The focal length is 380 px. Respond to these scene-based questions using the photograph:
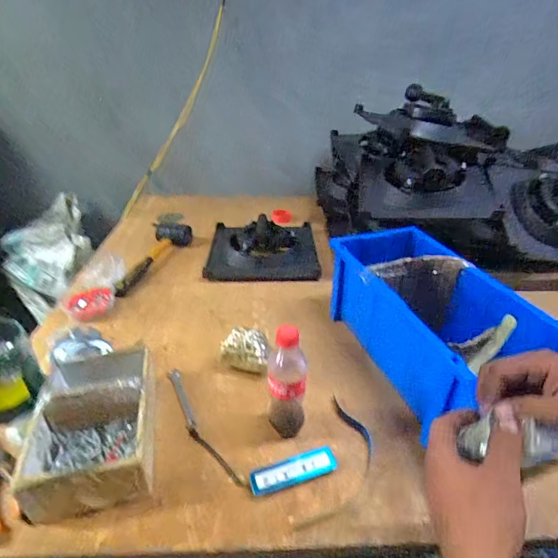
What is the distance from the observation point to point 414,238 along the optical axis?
765 millimetres

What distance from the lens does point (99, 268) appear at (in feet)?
2.86

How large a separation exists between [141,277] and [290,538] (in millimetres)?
659

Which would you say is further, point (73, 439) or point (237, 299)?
point (237, 299)

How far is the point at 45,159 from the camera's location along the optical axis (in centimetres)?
123.0

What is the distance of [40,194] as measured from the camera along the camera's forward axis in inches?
50.53

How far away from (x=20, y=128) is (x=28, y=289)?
1.666 ft

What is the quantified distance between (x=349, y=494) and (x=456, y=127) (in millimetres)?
1000

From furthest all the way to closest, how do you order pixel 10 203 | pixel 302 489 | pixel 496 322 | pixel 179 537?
pixel 10 203
pixel 496 322
pixel 302 489
pixel 179 537

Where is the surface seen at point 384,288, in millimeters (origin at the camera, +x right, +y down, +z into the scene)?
(169, 15, 607)

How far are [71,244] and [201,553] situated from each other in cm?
98.6

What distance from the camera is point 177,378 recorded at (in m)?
0.66

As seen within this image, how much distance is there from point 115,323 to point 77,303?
11.2cm

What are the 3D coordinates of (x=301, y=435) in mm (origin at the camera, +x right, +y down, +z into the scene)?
(34, 234, 564)

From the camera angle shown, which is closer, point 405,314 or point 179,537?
point 179,537

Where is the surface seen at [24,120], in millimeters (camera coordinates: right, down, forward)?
(-781, -487, 1157)

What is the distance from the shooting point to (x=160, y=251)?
1.06 meters

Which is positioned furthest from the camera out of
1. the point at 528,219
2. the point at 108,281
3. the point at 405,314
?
the point at 528,219

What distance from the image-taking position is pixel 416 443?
0.56 m

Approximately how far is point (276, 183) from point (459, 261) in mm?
893

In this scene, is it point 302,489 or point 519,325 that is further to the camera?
point 519,325

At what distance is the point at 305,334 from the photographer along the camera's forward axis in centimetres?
75.5

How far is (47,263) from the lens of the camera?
1.17 metres
